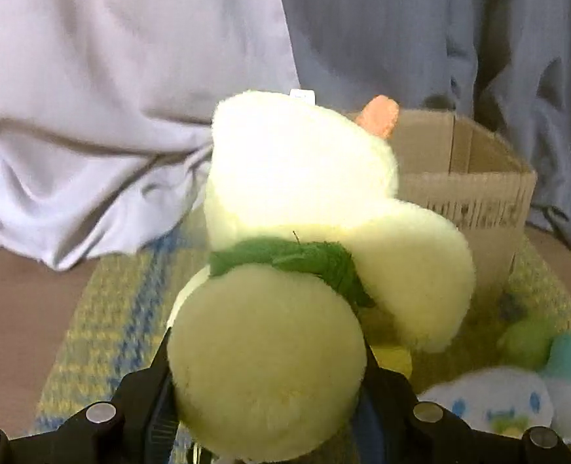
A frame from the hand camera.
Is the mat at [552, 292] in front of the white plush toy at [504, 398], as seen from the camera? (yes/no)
No.

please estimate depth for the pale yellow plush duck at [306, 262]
10.1 centimeters.

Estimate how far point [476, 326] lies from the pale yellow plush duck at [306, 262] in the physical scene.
30.3 centimeters.

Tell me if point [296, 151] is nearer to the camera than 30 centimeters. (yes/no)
Yes.

